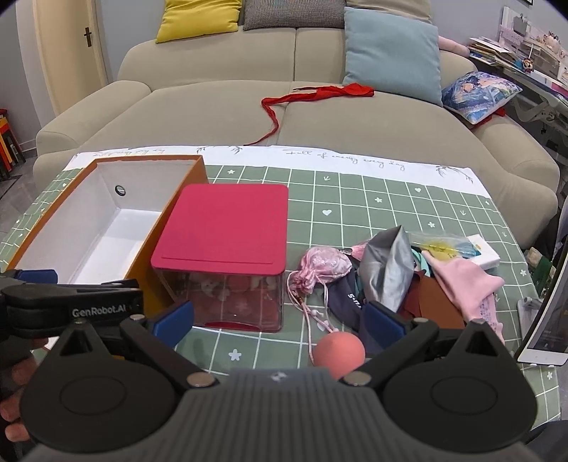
1. Give the depth of the beige sofa located at <213, 107> relative to the camera. Measure in centimetres.
75.6 cm
2. How far does the brown cloth located at <431, 295> lie from the point of view of this shot? Measure in centimetres.
26.9 cm
3. Distance of the beige sofa located at <213, 107> relative to the red ribbon located at <320, 94>? Measure in centimetres.
33.7 cm
4. distance camera the red ribbon located at <320, 94>
Measure in centimetres.
73.4 cm
5. what depth is the red lid located at <227, 227> at
Measure in centimetres.
23.4 cm
6. If you measured straight from the coral ball located at <339, 352> to the navy cloth located at <346, 297> with a ruler, what would you get? Measure in centimetres.
7.6 cm
